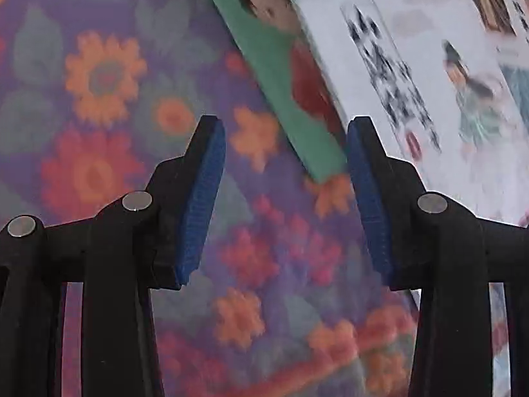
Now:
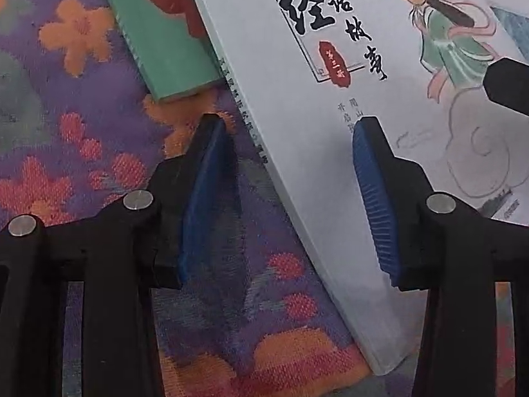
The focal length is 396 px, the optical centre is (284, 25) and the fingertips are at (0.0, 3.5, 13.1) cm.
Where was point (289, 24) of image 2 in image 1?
[390, 123]
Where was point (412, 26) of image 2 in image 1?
[456, 106]
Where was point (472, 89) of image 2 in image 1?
[486, 149]
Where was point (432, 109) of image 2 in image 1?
[463, 166]
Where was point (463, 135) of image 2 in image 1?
[478, 182]
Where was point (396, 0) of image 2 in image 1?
[448, 87]
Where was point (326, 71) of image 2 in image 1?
[410, 152]
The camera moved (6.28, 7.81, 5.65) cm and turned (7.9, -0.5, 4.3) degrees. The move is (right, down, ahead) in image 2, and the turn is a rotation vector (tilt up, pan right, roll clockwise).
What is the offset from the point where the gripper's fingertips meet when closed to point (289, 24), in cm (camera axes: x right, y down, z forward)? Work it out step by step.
In image 1: (390, 123)
Lens distortion: small
Corrected for the turn = (390, 123) rotated by (-7.9, 0.5, -4.3) degrees = (408, 175)
Parallax in y = 175 - 24 = 151 px
Pixels from centre = 175 - 25 = 150 px
Depth = (focal length × move down - pixels from centre × move ahead) / parallax = (396 × 7.81 - 150 × 5.65) / 151 = (3092.76 - 847.5) / 151 = 2245.26 / 151 = 14.9 cm
Right of the camera = (x - centre x) × depth / focal length = (289 - 284) × 14.9 / 396 = 0.2 cm
Down from the camera = (y - centre y) × depth / focal length = (24 - 25) × 14.9 / 396 = 0.0 cm
From the fingertips = (right, down, depth) - fingertips = (0.2, 0.0, 14.9) - (0.0, 3.5, 13.1) = (0.2, -3.5, 1.8) cm
Between the fingers? no
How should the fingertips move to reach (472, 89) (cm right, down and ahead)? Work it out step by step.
In image 1: (486, 149)
Lens distortion: too large to triangulate
Estimated depth ≈ 16.8 cm
Right of the camera ≈ 8.7 cm
Down from the camera ≈ 3.0 cm
From the fingertips = (right, down, depth) - fingertips = (8.7, 3.0, 16.8) - (0.0, 3.5, 13.1) = (8.7, -0.5, 3.7) cm
Between the fingers? no
